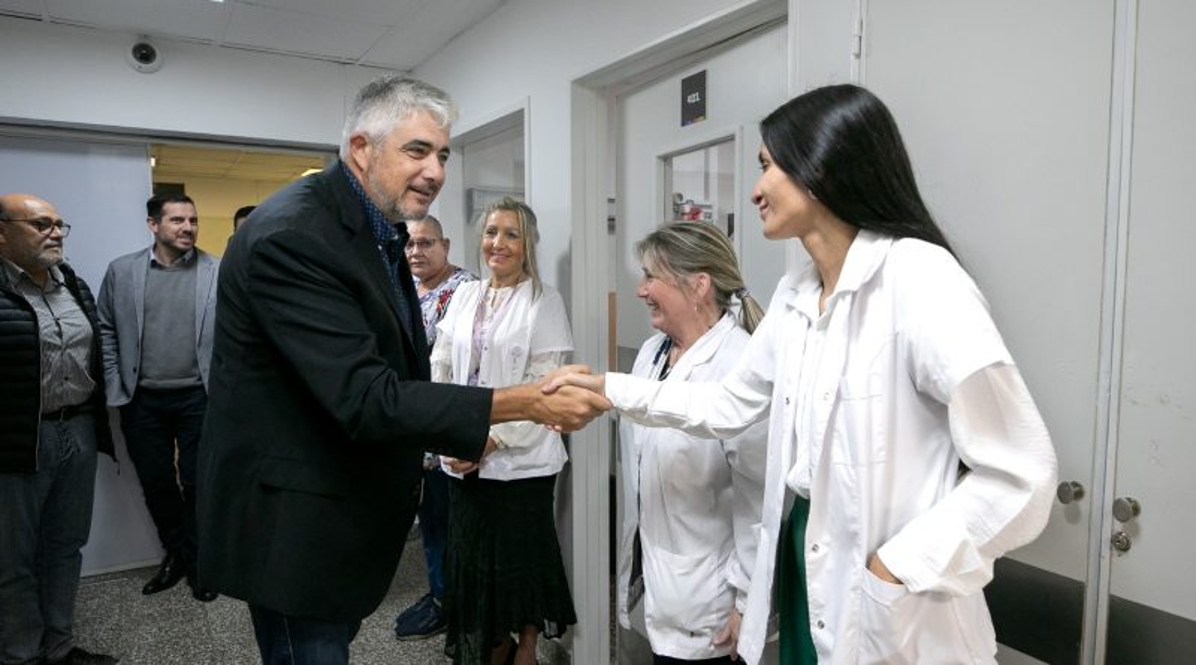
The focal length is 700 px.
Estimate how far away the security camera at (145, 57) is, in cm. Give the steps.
Edge pixels: (145, 37), (145, 73)
Physical size ≈ 18.0 cm
Size in pixels = 73 − 37 = 36 px
Depth = focal length × physical size / size in pixels = 700 × 18.0 / 36 = 350.0 cm
